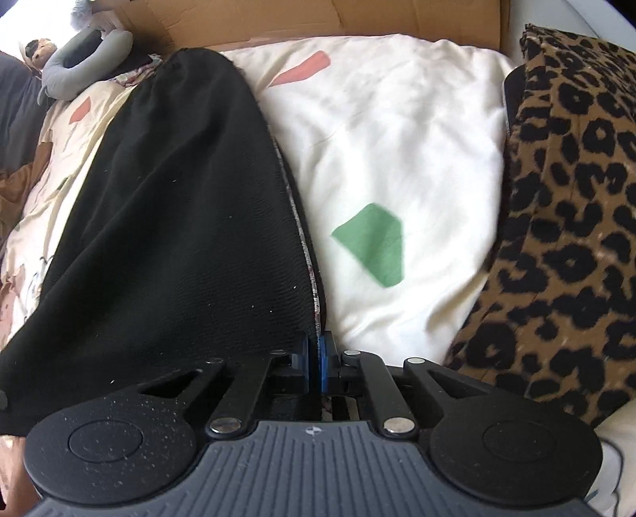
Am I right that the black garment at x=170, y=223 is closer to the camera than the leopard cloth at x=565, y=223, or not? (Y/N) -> N
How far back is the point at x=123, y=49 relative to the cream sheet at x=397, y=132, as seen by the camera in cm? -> 25.8 cm
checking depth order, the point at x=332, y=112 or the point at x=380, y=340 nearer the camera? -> the point at x=380, y=340
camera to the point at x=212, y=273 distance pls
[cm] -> 16.9 cm
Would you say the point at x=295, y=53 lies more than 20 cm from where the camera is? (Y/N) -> Y
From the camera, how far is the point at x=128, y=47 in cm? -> 47.8 cm
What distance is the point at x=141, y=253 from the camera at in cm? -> 18.8 cm
